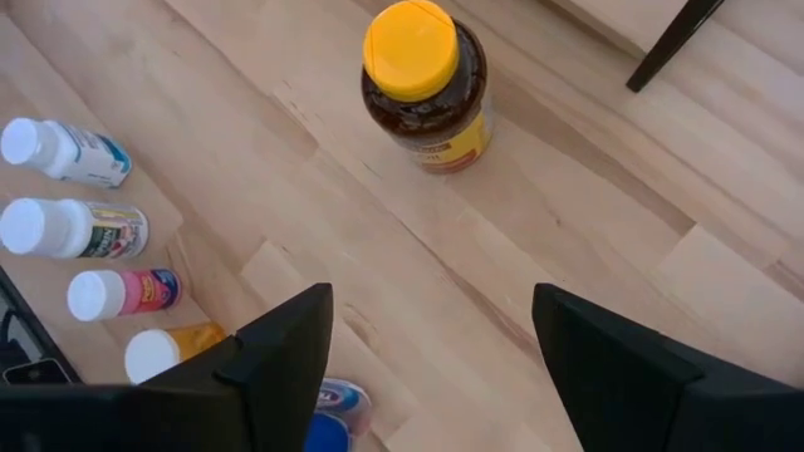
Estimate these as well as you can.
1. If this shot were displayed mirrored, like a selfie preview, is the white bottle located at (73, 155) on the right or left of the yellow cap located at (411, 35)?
right
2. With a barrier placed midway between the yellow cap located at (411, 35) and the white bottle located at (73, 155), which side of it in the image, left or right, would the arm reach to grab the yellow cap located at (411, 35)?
right
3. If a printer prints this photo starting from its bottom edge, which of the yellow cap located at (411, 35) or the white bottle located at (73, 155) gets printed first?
the white bottle
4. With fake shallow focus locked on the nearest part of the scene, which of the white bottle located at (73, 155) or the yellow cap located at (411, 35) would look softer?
the white bottle
